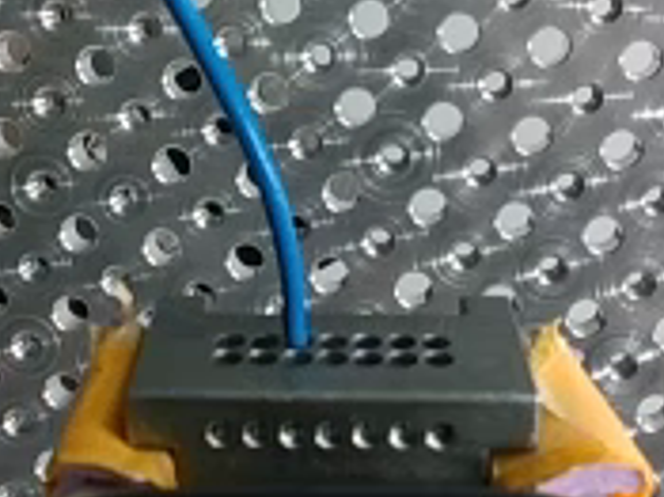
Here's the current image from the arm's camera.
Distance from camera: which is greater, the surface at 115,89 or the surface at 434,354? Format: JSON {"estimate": "surface at 115,89"}
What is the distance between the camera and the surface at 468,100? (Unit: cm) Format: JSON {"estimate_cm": 25.5}
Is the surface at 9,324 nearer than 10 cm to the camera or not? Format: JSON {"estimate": false}
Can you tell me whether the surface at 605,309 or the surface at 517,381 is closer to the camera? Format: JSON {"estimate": "surface at 517,381"}
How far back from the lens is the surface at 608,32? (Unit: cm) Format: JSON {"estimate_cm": 25.0}
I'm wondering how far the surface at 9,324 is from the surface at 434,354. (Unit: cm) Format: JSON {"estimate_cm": 17.9}
